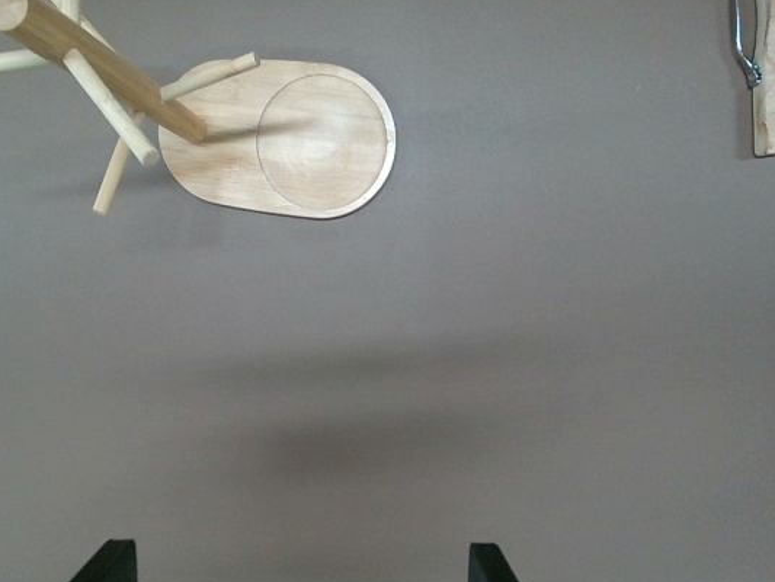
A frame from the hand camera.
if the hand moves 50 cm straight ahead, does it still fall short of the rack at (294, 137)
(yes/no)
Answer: no
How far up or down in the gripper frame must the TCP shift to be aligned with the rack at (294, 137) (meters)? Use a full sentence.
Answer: The up/down move of the end effector in its own frame that lines it up with the rack at (294, 137) is 0.216 m up.
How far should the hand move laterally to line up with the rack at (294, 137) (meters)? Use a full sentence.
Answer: The lateral offset of the rack at (294, 137) from the gripper fingertips is 0.033 m to the left.
